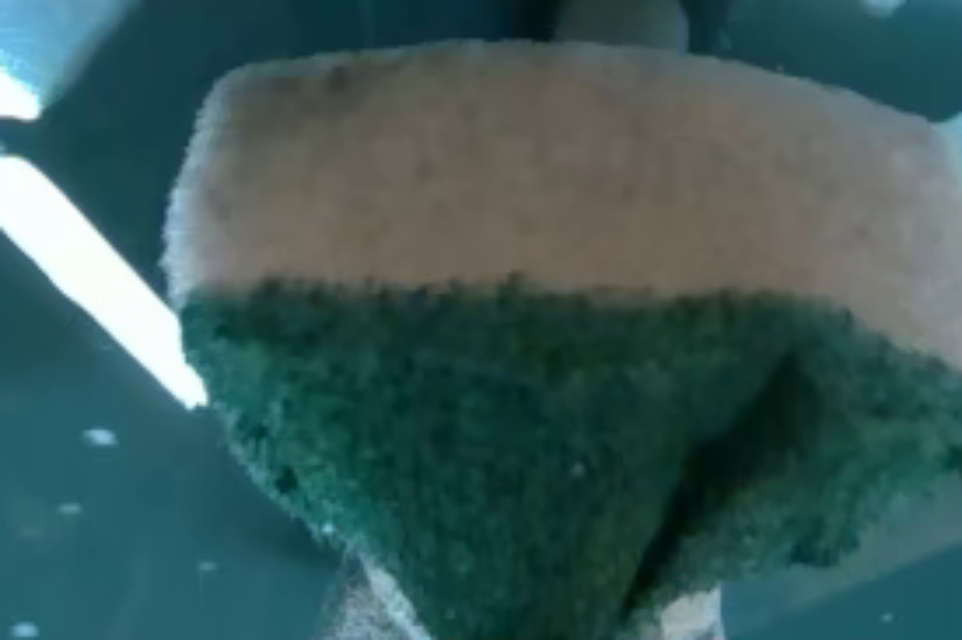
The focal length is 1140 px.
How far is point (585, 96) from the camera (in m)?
0.070
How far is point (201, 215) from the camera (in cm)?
7.2
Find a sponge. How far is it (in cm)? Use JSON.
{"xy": [585, 292], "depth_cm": 6.5}
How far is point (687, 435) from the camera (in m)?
0.070
